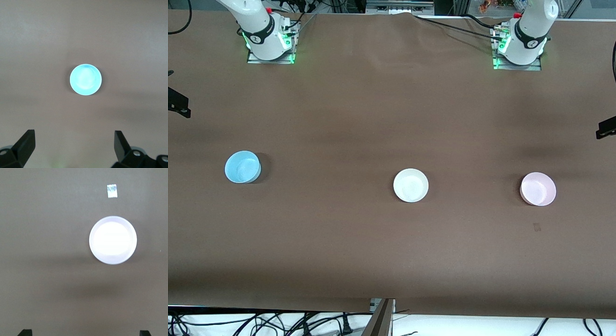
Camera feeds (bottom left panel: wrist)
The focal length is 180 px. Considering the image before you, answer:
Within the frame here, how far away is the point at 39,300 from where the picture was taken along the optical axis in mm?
535

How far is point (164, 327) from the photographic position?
53.0 cm

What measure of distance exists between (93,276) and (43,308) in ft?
0.589

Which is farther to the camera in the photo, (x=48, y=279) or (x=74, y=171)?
(x=48, y=279)

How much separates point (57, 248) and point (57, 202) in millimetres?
119

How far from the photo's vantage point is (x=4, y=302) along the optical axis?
542mm

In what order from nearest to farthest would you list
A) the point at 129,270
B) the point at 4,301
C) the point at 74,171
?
the point at 74,171, the point at 129,270, the point at 4,301

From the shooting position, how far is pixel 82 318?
0.538 meters

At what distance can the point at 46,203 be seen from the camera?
0.488 meters

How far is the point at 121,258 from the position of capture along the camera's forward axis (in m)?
0.479

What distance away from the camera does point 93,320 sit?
0.538 m

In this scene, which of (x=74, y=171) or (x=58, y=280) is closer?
(x=74, y=171)

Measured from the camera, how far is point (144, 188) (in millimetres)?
468

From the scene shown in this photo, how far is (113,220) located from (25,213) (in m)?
0.232

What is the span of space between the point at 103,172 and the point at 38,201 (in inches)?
7.16

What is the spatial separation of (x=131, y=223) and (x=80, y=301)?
26.3 centimetres

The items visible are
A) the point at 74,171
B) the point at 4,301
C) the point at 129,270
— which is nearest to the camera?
the point at 74,171

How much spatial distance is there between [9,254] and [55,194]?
0.675 feet

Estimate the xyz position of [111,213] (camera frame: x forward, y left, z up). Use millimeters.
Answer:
(484, -73, 100)

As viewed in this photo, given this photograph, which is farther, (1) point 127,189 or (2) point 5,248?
(2) point 5,248

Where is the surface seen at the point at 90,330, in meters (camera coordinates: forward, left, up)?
(0.544, -0.021, -0.242)

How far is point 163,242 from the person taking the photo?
0.488 m

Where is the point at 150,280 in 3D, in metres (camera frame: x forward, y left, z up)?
(0.508, -0.192, -0.082)
